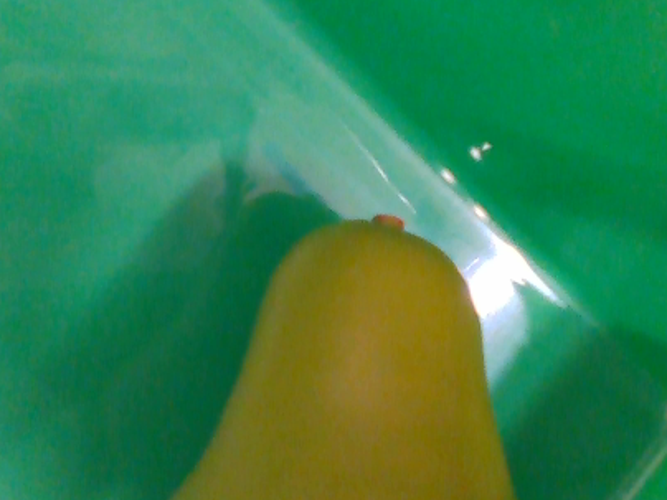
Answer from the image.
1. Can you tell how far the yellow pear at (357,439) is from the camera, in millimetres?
The camera is 122mm from the yellow pear at (357,439).
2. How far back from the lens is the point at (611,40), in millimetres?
It's roughly 117mm from the lens.
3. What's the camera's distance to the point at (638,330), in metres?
About 0.182m.
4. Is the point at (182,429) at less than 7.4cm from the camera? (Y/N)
N
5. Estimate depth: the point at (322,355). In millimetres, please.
The point at (322,355) sits about 131mm away.
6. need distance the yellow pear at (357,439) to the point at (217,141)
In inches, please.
About 2.5in apart.
